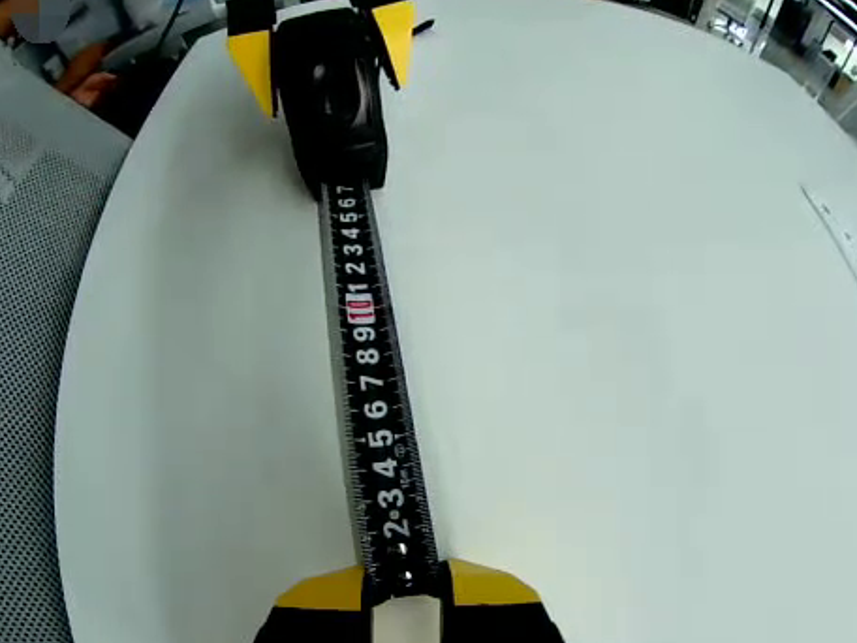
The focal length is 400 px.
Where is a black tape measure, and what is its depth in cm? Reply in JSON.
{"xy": [388, 489], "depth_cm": 12.4}
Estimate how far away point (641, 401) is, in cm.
14.1
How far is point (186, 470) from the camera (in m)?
0.140
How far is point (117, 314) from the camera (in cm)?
16.8
